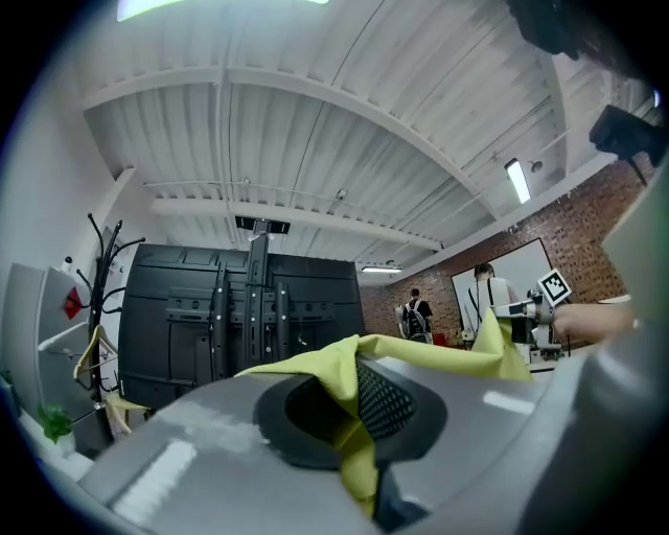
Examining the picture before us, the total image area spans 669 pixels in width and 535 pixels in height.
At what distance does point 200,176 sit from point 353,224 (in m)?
2.167

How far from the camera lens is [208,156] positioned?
1140mm

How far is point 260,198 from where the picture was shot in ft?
6.009

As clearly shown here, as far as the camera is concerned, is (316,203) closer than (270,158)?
No

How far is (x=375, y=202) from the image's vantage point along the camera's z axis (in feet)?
6.892

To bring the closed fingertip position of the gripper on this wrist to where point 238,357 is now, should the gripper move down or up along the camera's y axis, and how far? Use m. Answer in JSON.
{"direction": "down", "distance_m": 0.265}

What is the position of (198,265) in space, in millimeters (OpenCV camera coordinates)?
(-605, -22, 564)

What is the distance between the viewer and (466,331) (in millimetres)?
1490

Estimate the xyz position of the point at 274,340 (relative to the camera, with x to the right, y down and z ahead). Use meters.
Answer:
(-0.239, 0.268, 0.560)

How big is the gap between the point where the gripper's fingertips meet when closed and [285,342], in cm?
46.2

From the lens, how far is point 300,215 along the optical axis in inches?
82.53

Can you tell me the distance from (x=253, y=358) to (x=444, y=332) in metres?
3.726

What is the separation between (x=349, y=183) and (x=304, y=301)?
167.5 centimetres

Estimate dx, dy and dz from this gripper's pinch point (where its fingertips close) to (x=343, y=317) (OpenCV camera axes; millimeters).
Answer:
(27, 177, 660)

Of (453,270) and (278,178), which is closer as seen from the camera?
(278,178)

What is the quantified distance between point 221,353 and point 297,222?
196.3 cm

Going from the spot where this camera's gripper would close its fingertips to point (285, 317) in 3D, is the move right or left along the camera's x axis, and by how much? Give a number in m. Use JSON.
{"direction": "left", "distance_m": 0.183}

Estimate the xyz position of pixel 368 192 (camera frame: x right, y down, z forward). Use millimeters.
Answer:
(421, -1028, 1929)

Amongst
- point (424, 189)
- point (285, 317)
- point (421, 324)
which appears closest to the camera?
point (285, 317)

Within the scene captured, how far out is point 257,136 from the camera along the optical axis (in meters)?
1.106

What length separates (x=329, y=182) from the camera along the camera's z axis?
1733 millimetres

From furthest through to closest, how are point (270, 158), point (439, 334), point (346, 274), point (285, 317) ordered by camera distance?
1. point (439, 334)
2. point (270, 158)
3. point (346, 274)
4. point (285, 317)

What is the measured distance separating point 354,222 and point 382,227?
54.5cm

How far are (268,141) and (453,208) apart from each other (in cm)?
284.1

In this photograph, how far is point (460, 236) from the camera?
3163 millimetres

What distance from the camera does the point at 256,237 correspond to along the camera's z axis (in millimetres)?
626

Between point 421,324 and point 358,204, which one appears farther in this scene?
point 421,324
